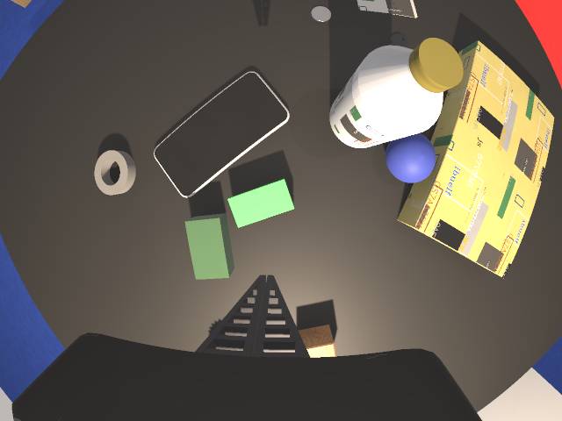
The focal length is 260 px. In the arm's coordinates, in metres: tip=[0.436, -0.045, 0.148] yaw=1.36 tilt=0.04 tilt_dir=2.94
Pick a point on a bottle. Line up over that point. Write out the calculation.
Bottle: at (395, 93)
Spot straight below the gripper: (276, 223)
Error right in the image ≈ 0.079 m
Error up in the image ≈ 0.110 m
Image right, in the arm's axes = (cos(yaw), sin(yaw)) = (cos(1.36), sin(1.36)) = (0.209, 0.978)
Image up, in the arm's axes = (-sin(yaw), cos(yaw)) = (-0.978, 0.209)
Move = error right × image right + error up × image up = 0.079 × (0.209, 0.978) + 0.110 × (-0.978, 0.209) = (-0.091, 0.100) m
New position = tip + move = (0.436, -0.045) + (-0.091, 0.100) = (0.345, 0.055) m
Length of the move = √((-0.091)² + 0.100²) = 0.135 m
Lined up before moving (within 0.02 m)? 0.135 ≥ 0.02, so no
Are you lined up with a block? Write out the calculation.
Block: at (261, 203)
Spot straight below the gripper: (276, 223)
Error right in the image ≈ -0.014 m
Error up in the image ≈ 0.028 m
Image right, in the arm's axes = (cos(yaw), sin(yaw)) = (cos(1.36), sin(1.36)) = (0.209, 0.978)
Image up, in the arm's axes = (-sin(yaw), cos(yaw)) = (-0.978, 0.209)
Move = error right × image right + error up × image up = -0.014 × (0.209, 0.978) + 0.028 × (-0.978, 0.209) = (-0.030, -0.008) m
New position = tip + move = (0.436, -0.045) + (-0.030, -0.008) = (0.406, -0.053) m
Length of the move = √((-0.030)² + (-0.008)²) = 0.031 m
Lined up (within 0.02 m)? 0.031 ≥ 0.02, so no
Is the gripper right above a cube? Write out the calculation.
Cube: at (319, 341)
Spot straight below the gripper: (276, 223)
Error right in the image ≈ 0.051 m
Error up in the image ≈ -0.137 m
Image right, in the arm's axes = (cos(yaw), sin(yaw)) = (cos(1.36), sin(1.36)) = (0.209, 0.978)
Image up, in the arm's axes = (-sin(yaw), cos(yaw)) = (-0.978, 0.209)
Move = error right × image right + error up × image up = 0.051 × (0.209, 0.978) + (-0.137) × (-0.978, 0.209) = (0.145, 0.021) m
New position = tip + move = (0.436, -0.045) + (0.145, 0.021) = (0.581, -0.024) m
Length of the move = √(0.145² + 0.021²) = 0.147 m
Lined up (within 0.02 m)? 0.147 ≥ 0.02, so no
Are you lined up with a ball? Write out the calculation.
Ball: at (411, 158)
Spot straight below the gripper: (276, 223)
Error right in the image ≈ 0.135 m
Error up in the image ≈ 0.075 m
Image right, in the arm's axes = (cos(yaw), sin(yaw)) = (cos(1.36), sin(1.36)) = (0.209, 0.978)
Image up, in the arm's axes = (-sin(yaw), cos(yaw)) = (-0.978, 0.209)
Move = error right × image right + error up × image up = 0.135 × (0.209, 0.978) + 0.075 × (-0.978, 0.209) = (-0.045, 0.148) m
New position = tip + move = (0.436, -0.045) + (-0.045, 0.148) = (0.391, 0.103) m
Length of the move = √((-0.045)² + 0.148²) = 0.155 m
Lined up (within 0.02 m)? 0.155 ≥ 0.02, so no
